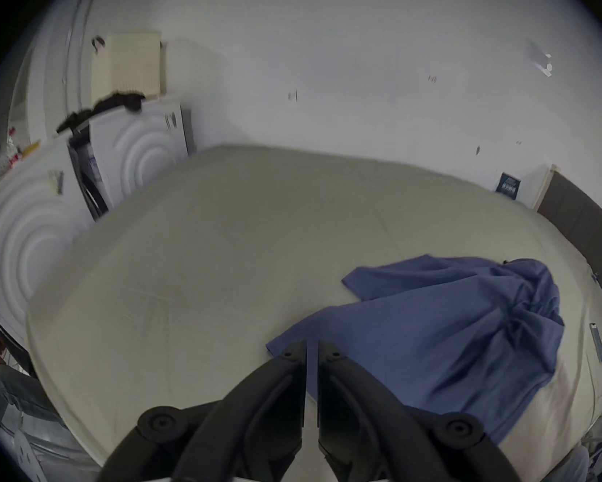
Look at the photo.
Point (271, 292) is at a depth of 279 millimeters.
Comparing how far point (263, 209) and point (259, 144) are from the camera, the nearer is point (263, 209).
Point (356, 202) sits 488 millimeters from the camera.
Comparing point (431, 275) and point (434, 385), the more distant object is point (431, 275).
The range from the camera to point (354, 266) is 318 millimeters.
